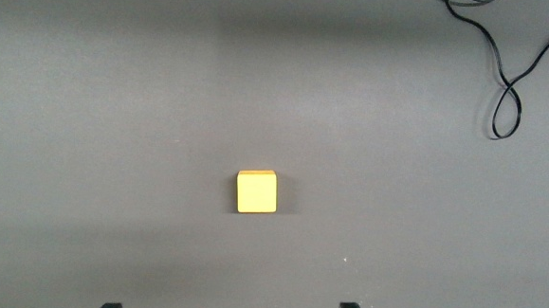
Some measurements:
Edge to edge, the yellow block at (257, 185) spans 50 millimeters.
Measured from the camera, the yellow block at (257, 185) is 471 millimeters away.
